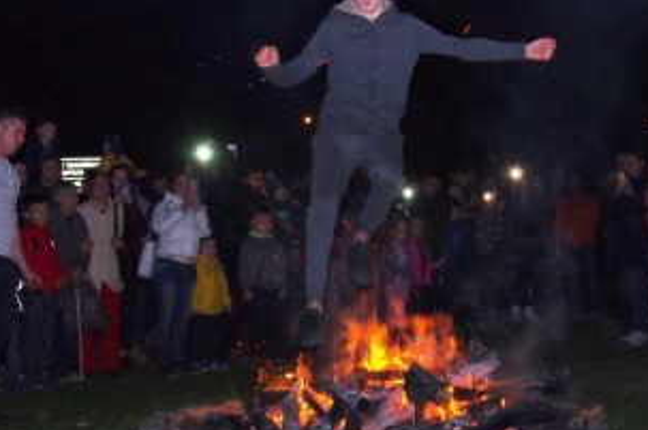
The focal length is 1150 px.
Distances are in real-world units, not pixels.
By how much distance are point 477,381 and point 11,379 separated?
15.5ft

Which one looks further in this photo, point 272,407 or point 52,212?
point 52,212

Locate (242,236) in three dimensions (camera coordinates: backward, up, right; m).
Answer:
(-14.53, -0.27, -1.03)

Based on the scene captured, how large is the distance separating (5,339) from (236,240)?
19.1ft

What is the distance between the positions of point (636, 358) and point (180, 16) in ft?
62.4

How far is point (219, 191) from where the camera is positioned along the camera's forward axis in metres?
15.0

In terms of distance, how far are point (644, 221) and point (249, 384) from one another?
18.5 ft

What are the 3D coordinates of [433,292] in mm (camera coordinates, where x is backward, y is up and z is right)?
(-15018, -1001, 1419)

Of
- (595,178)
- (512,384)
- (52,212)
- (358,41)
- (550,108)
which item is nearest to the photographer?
(358,41)

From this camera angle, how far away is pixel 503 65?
3732cm

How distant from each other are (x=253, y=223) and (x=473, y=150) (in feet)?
93.4

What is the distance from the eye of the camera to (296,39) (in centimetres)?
3066

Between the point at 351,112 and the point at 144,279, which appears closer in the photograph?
the point at 351,112

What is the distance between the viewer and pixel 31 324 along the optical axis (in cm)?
1159

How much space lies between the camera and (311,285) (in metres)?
7.60

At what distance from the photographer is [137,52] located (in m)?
28.8

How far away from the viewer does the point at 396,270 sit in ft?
47.1

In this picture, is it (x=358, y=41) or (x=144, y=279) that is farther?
(x=144, y=279)

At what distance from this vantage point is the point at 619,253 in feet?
48.4

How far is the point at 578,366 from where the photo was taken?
12.2m

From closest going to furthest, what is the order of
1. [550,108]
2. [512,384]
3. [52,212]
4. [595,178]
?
1. [512,384]
2. [52,212]
3. [595,178]
4. [550,108]

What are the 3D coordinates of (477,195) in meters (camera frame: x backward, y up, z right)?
(-18.19, 0.31, 2.43)

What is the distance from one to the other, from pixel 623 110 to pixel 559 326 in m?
15.5
